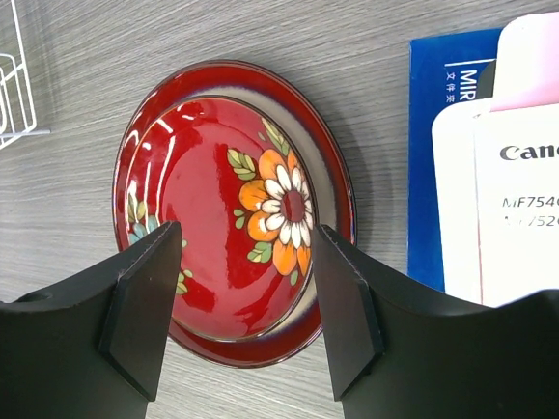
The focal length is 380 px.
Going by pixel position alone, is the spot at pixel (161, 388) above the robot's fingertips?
no
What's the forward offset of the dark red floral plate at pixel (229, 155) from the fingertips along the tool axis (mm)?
around 88 mm
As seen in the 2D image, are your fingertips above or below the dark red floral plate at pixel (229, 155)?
below
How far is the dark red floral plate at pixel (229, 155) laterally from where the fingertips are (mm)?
12 mm left
